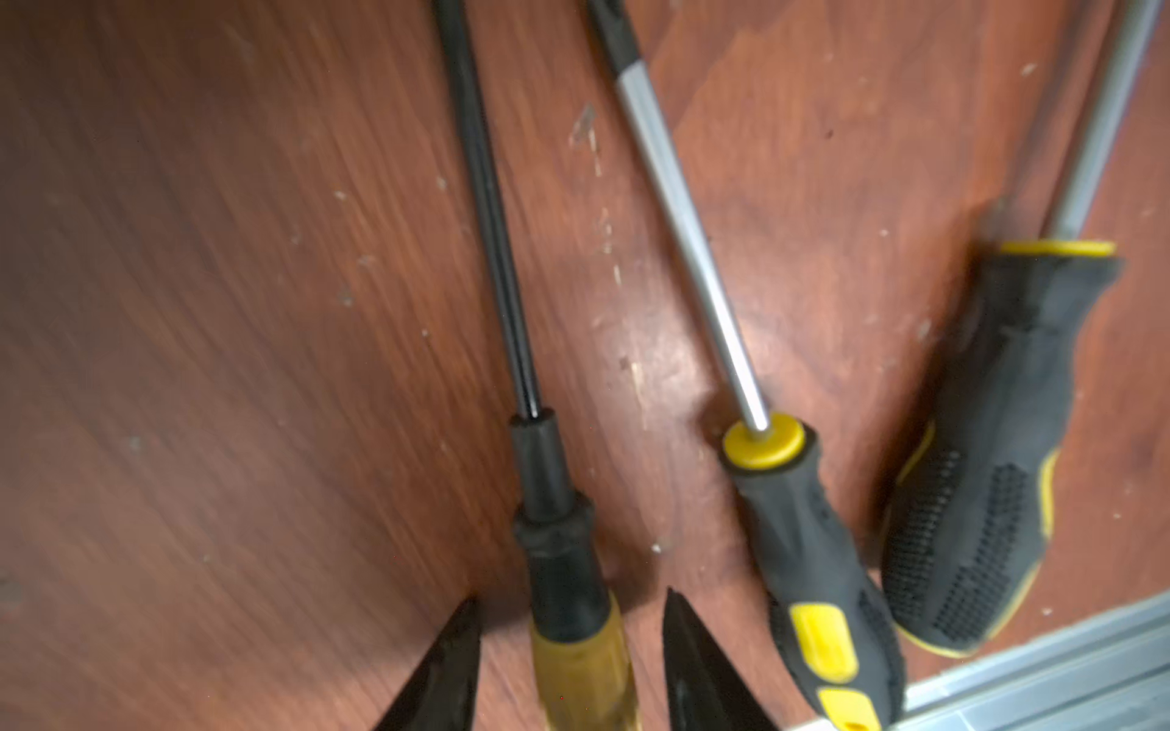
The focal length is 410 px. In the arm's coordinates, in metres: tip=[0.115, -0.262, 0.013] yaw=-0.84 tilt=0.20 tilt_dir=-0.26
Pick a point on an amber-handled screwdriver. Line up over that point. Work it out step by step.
Amber-handled screwdriver: at (580, 671)
Where the gripper would land: (579, 601)
Error right in the picture ≈ -0.003 m
Error up in the picture ≈ 0.000 m
Picture right, in the arm's axes = (cos(yaw), sin(yaw)) = (cos(-0.84), sin(-0.84)) = (0.667, -0.745)
Picture up, in the arm's axes = (-sin(yaw), cos(yaw)) = (0.745, 0.667)
Move = error right * picture right + error up * picture up = -0.003 * (0.667, -0.745) + 0.000 * (0.745, 0.667) = (-0.002, 0.002) m
New position = tip + move = (0.115, -0.262) + (-0.002, 0.002) = (0.113, -0.260) m
Distance to move = sqrt((-0.002)^2 + 0.002^2) = 0.003 m
Lined up before the move (within 0.02 m)? 0.003 < 0.02, so yes
